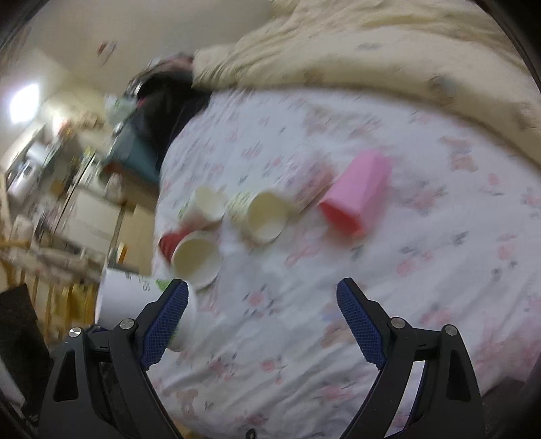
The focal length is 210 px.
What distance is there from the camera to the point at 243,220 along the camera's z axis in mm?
265

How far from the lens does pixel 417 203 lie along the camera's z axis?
0.20 meters

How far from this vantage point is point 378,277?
195 mm

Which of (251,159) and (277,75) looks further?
(277,75)

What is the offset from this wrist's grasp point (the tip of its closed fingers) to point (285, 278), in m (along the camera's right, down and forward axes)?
(0.029, 0.033, 0.131)

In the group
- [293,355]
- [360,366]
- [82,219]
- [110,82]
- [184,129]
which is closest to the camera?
[360,366]

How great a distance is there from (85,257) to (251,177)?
4.785 feet

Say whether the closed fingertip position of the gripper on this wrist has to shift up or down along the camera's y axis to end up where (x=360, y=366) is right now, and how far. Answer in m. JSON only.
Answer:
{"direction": "down", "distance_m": 0.106}

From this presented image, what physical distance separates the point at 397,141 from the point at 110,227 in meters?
2.87

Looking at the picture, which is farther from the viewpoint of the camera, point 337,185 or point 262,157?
point 262,157

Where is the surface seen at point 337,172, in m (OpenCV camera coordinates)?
(0.110, -0.076, 0.283)

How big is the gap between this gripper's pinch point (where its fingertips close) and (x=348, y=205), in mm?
120

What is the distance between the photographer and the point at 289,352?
0.685 feet

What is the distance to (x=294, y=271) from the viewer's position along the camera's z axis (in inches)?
10.13

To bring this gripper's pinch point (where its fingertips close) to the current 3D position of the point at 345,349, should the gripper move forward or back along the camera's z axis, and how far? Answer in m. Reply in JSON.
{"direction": "forward", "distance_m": 0.046}

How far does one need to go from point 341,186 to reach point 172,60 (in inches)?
51.97

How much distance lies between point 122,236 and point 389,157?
2.55 metres

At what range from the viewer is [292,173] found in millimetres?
252

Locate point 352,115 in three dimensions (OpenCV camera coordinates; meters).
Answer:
(0.156, -0.188, 0.299)

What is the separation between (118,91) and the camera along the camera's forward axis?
1103 millimetres

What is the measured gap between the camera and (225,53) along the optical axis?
804 millimetres

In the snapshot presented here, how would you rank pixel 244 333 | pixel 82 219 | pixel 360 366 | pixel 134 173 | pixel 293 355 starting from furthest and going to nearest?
pixel 82 219, pixel 134 173, pixel 244 333, pixel 293 355, pixel 360 366

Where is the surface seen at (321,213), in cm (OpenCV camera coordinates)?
(8.0, -1.5, 27.1)

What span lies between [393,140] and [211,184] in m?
0.36

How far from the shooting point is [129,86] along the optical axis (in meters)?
0.94

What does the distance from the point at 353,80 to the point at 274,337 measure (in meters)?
0.45
